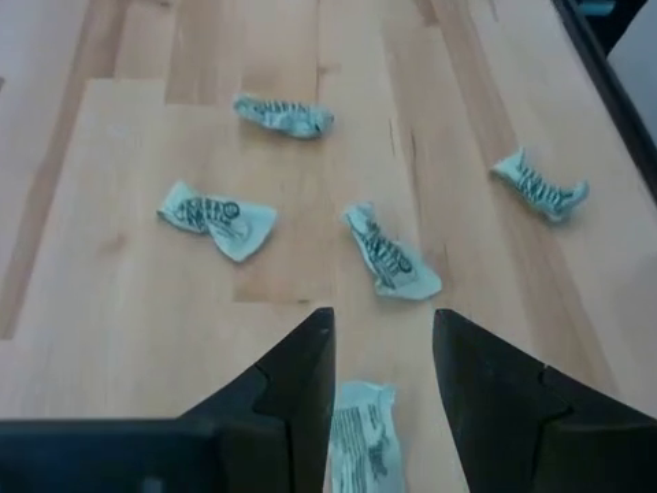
[request] Length of the straight line joining the surface at (437, 422) and the surface at (483, 343), in centimetres? Use a full sentence.
[reply] The surface at (437, 422) and the surface at (483, 343) are 10.8cm apart.
[request] Depth reading at the pale wood tabletop at pixel (110, 286), in centimetres? Use a full sentence.
[reply] In this image, the depth of the pale wood tabletop at pixel (110, 286) is roughly 19.7cm.
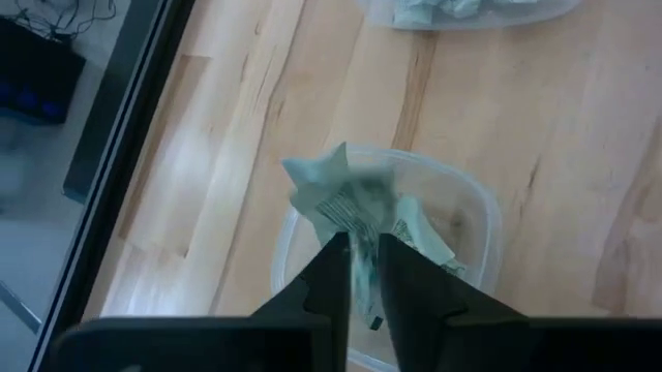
[request] Length of the straight line joining the surface at (26, 167) and the surface at (180, 252), in centimetres? Use a full sentence.
[reply] The surface at (26, 167) and the surface at (180, 252) are 263.3cm apart.
[request] Depth reading at the surface at (26, 167), in centimetres? Use a full sentence.
[reply] In this image, the depth of the surface at (26, 167) is roughly 211.9cm.
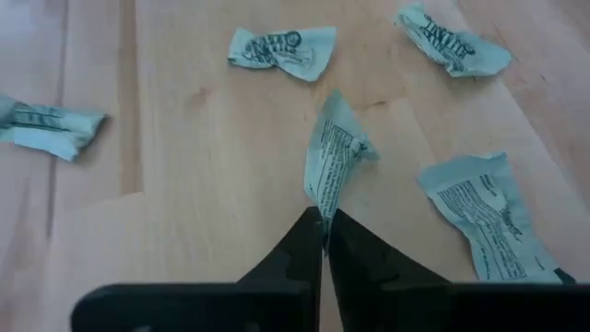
[request] Length of the straight line joining the surface at (370, 195) and the table at pixel (184, 184), in centimetres? Use a full sentence.
[reply] The surface at (370, 195) and the table at pixel (184, 184) are 8.2cm apart.
[request] Depth reading at the table at pixel (184, 184), in centimetres? Use a full sentence.
[reply] In this image, the depth of the table at pixel (184, 184) is roughly 13.5cm.
